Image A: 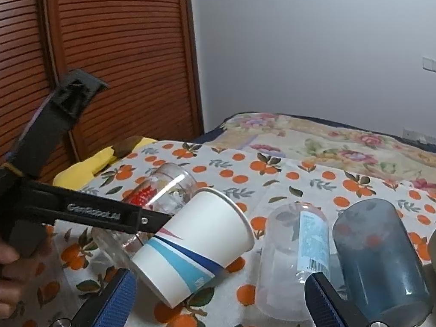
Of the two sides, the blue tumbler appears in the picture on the right.
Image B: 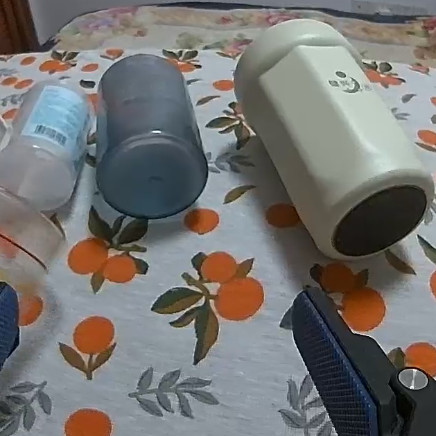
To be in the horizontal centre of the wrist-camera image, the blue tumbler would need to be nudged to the right.
